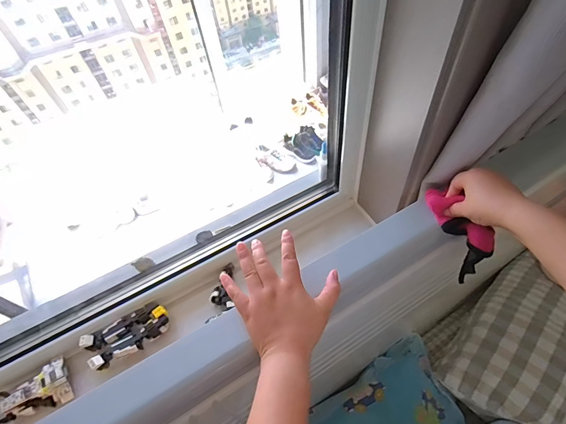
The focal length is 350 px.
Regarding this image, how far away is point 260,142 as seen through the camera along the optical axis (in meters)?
2.185

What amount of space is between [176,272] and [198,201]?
1.321 m

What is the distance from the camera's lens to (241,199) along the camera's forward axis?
2.021 meters

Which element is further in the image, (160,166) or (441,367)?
(160,166)

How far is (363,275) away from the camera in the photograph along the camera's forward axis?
0.991 metres

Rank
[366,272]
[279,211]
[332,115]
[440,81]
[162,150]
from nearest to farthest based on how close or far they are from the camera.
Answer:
[440,81] → [332,115] → [279,211] → [366,272] → [162,150]

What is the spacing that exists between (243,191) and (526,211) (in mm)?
1745

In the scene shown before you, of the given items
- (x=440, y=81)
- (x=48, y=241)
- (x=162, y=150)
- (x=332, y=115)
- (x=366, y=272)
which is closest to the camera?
(x=440, y=81)

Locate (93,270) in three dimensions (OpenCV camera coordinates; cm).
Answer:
(-94.0, 29.3, 184.2)

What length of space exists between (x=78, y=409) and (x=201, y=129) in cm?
200.2

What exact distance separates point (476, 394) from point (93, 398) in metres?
0.714

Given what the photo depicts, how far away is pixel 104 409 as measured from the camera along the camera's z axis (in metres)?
0.491

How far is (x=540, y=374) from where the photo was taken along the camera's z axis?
2.188 ft

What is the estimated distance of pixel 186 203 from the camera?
1988mm

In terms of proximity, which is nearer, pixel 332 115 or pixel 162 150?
pixel 332 115

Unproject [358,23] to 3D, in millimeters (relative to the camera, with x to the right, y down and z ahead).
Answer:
(99, -244, 439)

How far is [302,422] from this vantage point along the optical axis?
34.5 centimetres

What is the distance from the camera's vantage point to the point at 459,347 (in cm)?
77.4

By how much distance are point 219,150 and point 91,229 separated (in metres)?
0.815

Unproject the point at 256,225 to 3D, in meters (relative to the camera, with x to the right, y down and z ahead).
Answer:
(-0.055, 0.029, 0.763)

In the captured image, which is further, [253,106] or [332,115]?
[253,106]

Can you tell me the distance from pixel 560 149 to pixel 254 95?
180.8cm

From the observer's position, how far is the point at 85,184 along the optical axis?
2.086m
